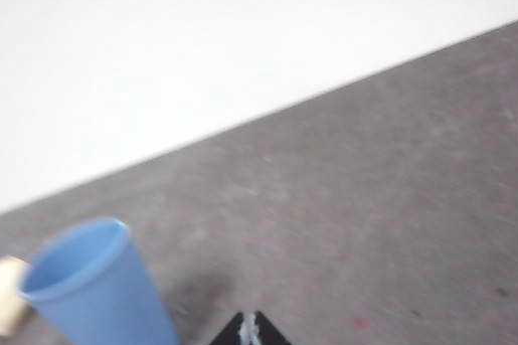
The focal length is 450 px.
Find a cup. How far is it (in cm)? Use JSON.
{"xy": [101, 297], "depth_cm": 29.2}
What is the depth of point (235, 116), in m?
0.772
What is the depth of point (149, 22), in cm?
68.6
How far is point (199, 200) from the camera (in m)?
0.583
